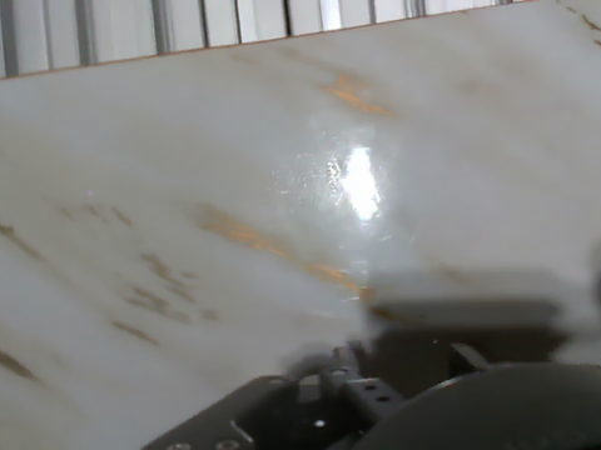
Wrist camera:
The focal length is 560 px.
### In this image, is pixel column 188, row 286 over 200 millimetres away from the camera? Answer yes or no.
Yes.

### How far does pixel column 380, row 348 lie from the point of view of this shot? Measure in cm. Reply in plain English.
Pixel column 380, row 348 appears at a camera distance of 29.3 centimetres.

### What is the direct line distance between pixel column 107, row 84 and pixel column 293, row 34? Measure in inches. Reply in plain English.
As the crow flies, pixel column 107, row 84 to pixel column 293, row 34 is 4.2 inches.

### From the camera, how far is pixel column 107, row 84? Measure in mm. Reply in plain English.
Pixel column 107, row 84 sits 316 millimetres from the camera.

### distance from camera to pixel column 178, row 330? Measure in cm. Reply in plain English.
Relative to the camera, pixel column 178, row 330 sits at a depth of 30.5 centimetres.

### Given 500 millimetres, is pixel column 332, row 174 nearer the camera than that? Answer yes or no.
Yes.

